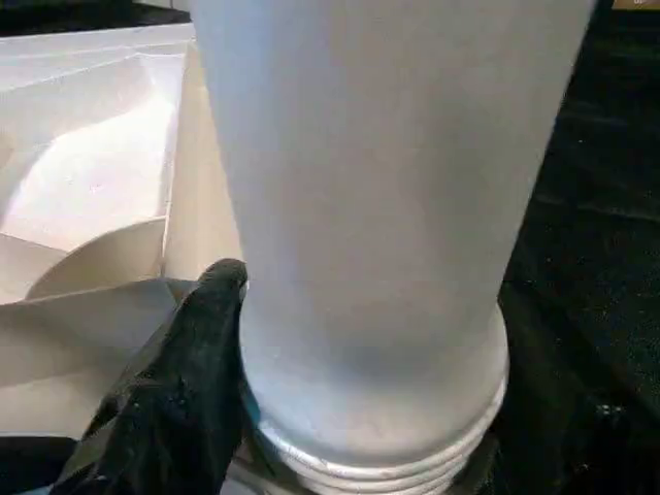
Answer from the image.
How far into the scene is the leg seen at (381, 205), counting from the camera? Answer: Its depth is about 52 millimeters.
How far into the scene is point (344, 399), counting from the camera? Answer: Its depth is about 72 millimeters.
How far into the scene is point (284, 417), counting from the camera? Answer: Its depth is about 76 millimeters.
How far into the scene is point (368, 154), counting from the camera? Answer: Its depth is about 49 millimeters.
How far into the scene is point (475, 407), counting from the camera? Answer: Its depth is about 76 millimeters.
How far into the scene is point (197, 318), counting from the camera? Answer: Its depth is about 77 millimeters.
